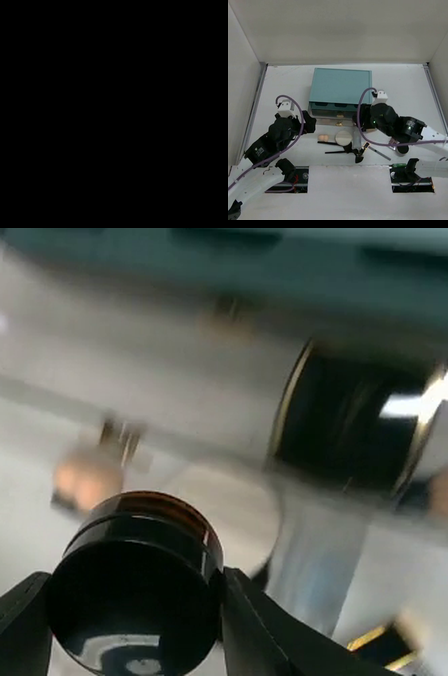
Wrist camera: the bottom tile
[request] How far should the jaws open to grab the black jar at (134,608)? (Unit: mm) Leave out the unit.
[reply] 44
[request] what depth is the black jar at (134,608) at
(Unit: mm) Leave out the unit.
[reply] 133
